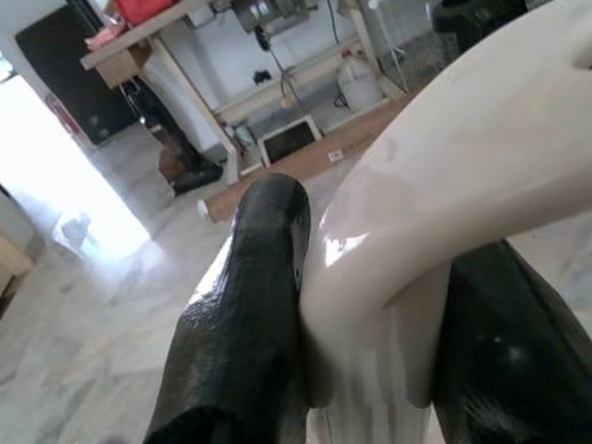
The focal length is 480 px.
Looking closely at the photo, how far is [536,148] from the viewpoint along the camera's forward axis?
0.215ft

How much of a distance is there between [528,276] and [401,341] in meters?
0.022

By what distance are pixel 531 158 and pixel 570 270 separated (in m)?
1.009

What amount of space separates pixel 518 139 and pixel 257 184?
0.176 ft

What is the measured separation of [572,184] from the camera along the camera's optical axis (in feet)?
0.213

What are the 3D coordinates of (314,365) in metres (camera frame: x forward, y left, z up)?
(0.068, -0.003, -0.020)

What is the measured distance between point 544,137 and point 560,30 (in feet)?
0.062

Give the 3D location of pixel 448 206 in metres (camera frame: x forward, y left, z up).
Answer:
(0.068, -0.022, 0.002)

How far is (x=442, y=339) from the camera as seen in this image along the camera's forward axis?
68 millimetres

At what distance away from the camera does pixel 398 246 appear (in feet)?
0.206

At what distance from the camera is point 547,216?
69 millimetres

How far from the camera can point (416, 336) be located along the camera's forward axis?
0.065 m

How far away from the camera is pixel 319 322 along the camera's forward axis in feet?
0.211

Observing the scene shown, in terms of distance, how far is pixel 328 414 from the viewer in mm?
74

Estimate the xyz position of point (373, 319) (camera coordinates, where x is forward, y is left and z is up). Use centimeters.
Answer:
(6.2, -1.0, -1.3)

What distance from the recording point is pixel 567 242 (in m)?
0.982

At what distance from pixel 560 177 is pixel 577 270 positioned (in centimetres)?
100.7
